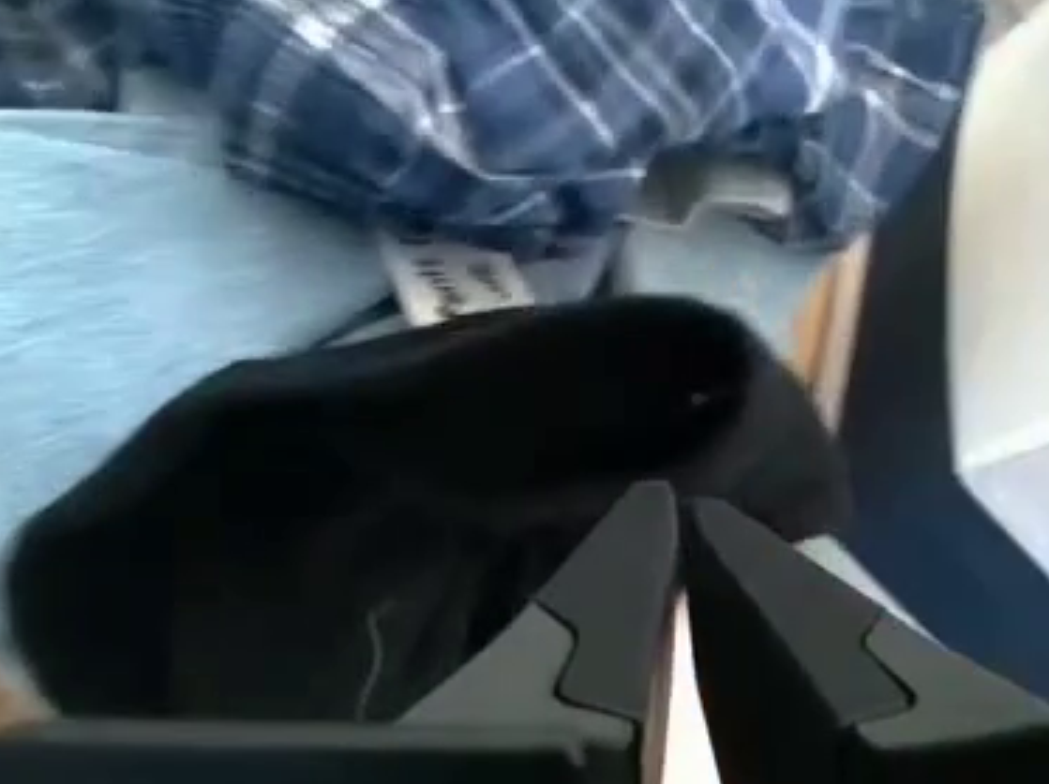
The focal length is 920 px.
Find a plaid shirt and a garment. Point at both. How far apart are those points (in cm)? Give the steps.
Plaid shirt: at (457, 46), depth ~ 16.8 cm
Garment: at (319, 529), depth ~ 16.0 cm
Difference across the image ~ 9.1 cm
Depth difference = 16.8 - 16.0 = 0.8 cm
Distance = sqrt(difference across the image**2 + depth difference**2) = sqrt(9.1**2 + 0.8**2) = 9.1 cm
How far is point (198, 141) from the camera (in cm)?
20.6
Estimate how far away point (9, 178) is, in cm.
18.3
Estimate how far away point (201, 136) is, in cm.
20.8
